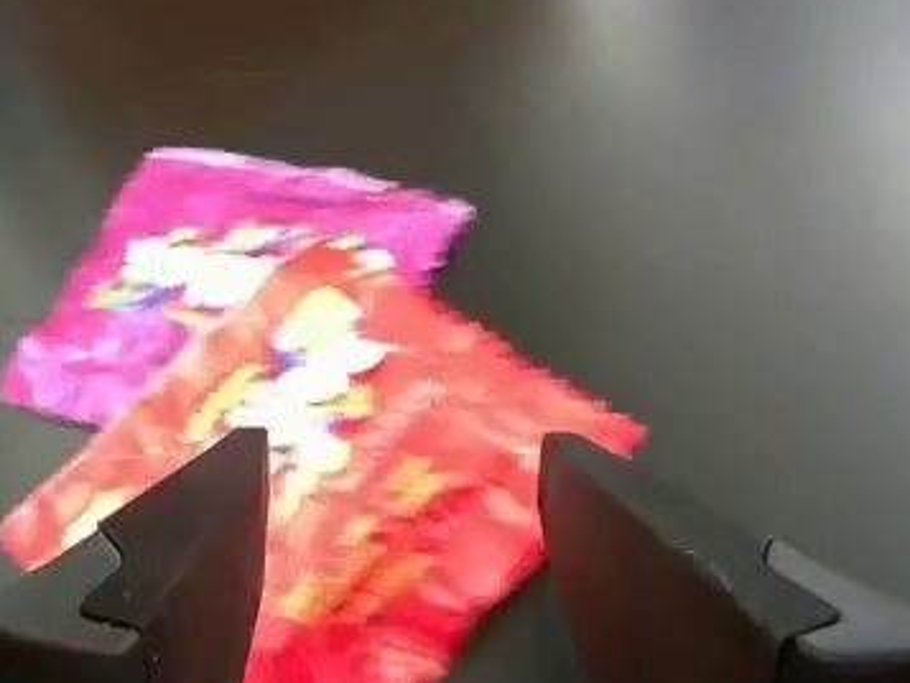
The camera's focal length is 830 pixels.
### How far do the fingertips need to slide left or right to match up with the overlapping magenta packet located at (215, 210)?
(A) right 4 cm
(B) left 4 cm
B

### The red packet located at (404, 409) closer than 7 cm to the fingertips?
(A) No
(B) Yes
B

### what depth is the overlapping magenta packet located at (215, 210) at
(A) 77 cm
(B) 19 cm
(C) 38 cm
B

